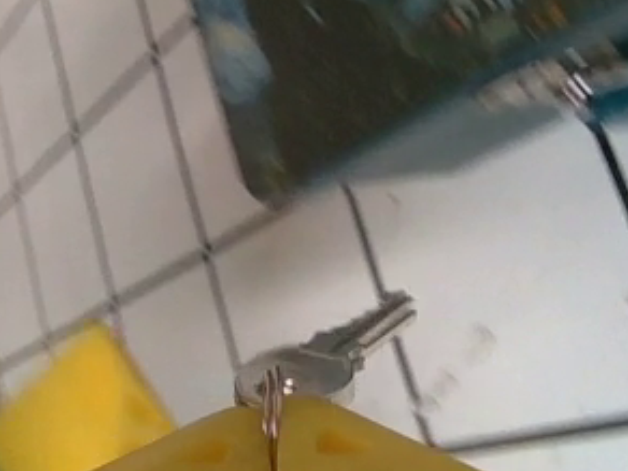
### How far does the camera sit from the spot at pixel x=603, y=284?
~24.1 cm

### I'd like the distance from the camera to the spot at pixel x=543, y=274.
~25.5 cm

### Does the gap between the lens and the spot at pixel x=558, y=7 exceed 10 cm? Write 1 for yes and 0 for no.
1

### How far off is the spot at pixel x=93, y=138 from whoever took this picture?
~46.0 cm

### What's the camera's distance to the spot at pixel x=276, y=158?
~22.3 cm

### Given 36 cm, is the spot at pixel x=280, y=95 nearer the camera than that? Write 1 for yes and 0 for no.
1

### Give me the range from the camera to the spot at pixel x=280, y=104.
~21.9 cm

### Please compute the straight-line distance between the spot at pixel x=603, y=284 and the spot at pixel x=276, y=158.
~9.7 cm

